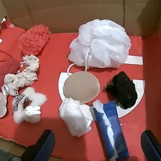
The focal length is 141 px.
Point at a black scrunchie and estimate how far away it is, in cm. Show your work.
Pixel: (124, 90)
Edge pixels: (112, 77), (134, 104)
Size in pixels = sqrt((134 - 112)^2 + (104 - 77)^2) = 35 px
True size: about 4.7 cm
Depth = focal length * true size / size in pixels = 141 * 4.7 / 35 = 18.9 cm
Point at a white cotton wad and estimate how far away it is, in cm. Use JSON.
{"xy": [75, 117], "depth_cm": 16.5}
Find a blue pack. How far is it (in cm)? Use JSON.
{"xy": [111, 131], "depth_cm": 15.9}
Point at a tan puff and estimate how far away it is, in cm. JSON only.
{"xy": [81, 87], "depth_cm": 20.4}
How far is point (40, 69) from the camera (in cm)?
24.2
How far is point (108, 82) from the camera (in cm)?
21.6
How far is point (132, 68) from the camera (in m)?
0.229
